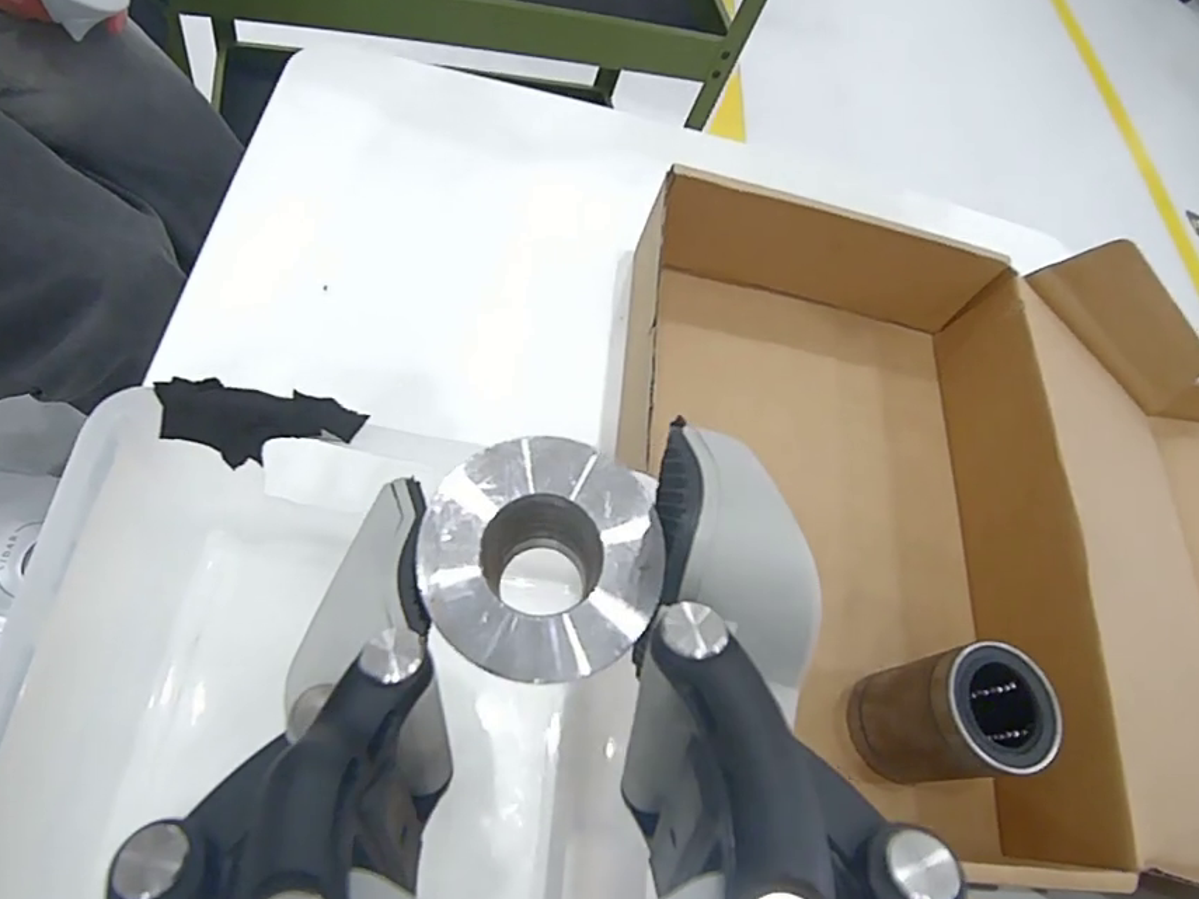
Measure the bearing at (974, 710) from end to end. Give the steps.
Actual span ~ 8.6 cm
Opposite edges: (846, 720), (1057, 705)
Span in the image = sqrt((1057 - 846)**2 + (720 - 705)**2) = 212 px
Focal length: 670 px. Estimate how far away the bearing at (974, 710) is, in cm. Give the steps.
Distance = focal length * actual span / span in the image = 670 * 8.6 / 212 = 27.2 cm
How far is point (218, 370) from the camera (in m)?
0.33
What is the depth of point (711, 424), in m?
0.37
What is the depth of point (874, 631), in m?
0.34
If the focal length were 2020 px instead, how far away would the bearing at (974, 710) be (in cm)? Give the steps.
Distance = focal length * actual span / span in the image = 2020 * 8.6 / 212 = 81.9 cm
